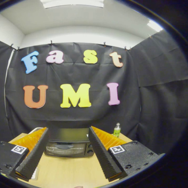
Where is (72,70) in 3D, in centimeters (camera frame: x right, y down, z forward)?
(-26.2, -34.7, 104.9)

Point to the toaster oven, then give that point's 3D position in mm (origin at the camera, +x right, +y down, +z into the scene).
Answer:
[67, 143], at (-127, 323, 395)

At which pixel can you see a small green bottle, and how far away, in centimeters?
(116, 130), 69.5 centimeters

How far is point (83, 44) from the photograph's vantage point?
46.54 inches

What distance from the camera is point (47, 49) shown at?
1.016 metres

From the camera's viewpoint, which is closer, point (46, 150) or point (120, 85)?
point (46, 150)

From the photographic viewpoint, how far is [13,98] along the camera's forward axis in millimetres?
725

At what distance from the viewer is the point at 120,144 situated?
8.9 cm

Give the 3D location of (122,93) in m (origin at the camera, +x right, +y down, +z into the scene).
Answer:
(0.411, -0.001, 1.161)

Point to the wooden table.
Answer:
(67, 169)

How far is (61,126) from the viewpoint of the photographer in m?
0.857

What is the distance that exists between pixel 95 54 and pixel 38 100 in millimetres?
1114

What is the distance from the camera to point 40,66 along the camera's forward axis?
0.944 meters

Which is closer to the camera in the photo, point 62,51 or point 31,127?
point 31,127

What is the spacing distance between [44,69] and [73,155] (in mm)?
1149

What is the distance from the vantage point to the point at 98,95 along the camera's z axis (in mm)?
1068

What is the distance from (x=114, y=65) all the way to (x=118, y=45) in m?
0.674

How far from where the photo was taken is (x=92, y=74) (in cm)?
112.4

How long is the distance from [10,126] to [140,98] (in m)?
1.960

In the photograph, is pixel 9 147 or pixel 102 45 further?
pixel 102 45
